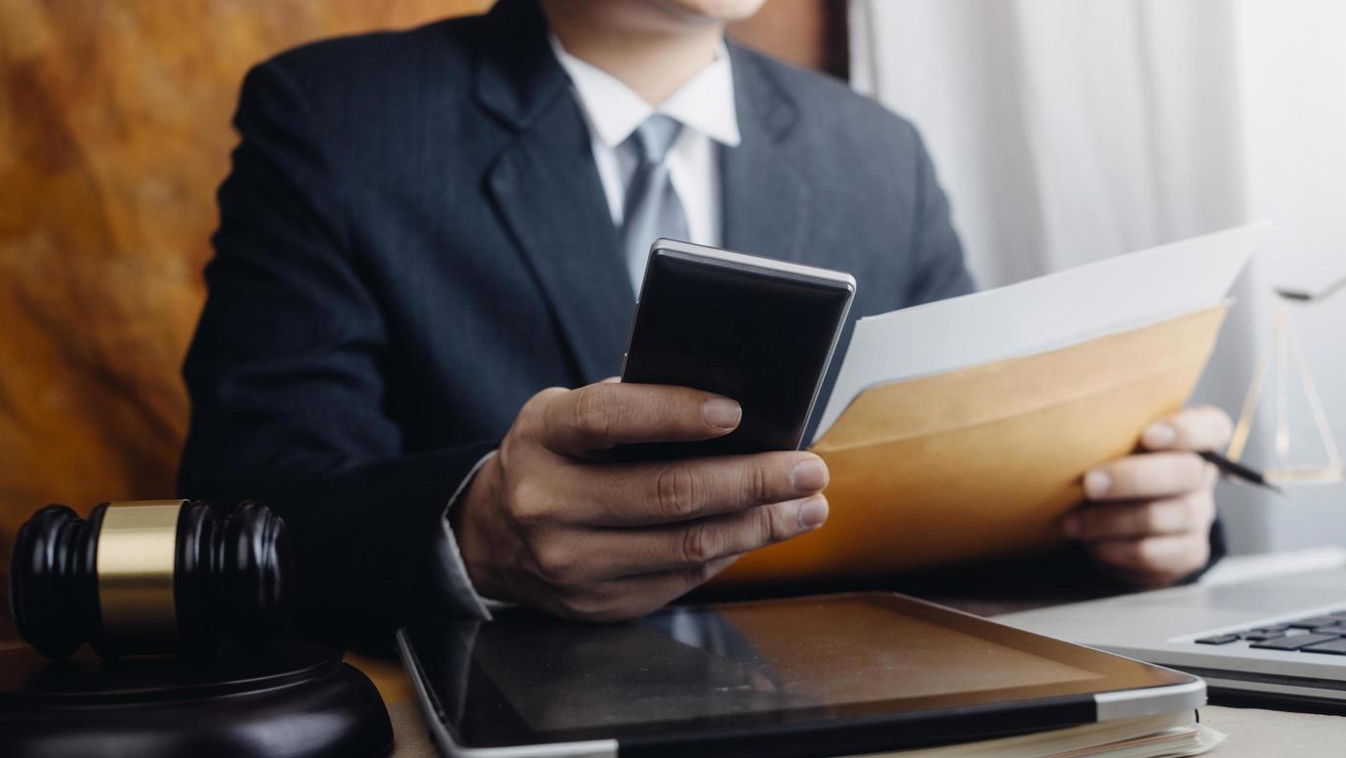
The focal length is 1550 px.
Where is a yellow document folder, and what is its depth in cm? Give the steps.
Pixel: (985, 453)
Edges: (714, 583), (1226, 309)
Size in pixels = √((1226 − 714)² + (583 − 309)²) = 581 px
True size ≈ 24.4 cm
Depth = focal length × true size / size in pixels = 1550 × 24.4 / 581 = 65.1 cm
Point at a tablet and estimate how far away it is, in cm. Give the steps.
Pixel: (758, 683)
Edges: (418, 690), (1202, 683)
Size in pixels = √((1202 − 418)² + (690 − 683)²) = 784 px
True size ≈ 22.7 cm
Depth = focal length × true size / size in pixels = 1550 × 22.7 / 784 = 44.9 cm
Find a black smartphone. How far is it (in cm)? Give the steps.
Pixel: (737, 339)
Edges: (637, 311), (828, 368)
Size in pixels = √((828 − 637)² + (368 − 311)²) = 199 px
True size ≈ 6.1 cm
Depth = focal length × true size / size in pixels = 1550 × 6.1 / 199 = 47.5 cm
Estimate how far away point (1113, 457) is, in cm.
71.9
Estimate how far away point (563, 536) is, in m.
0.578
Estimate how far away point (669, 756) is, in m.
0.400
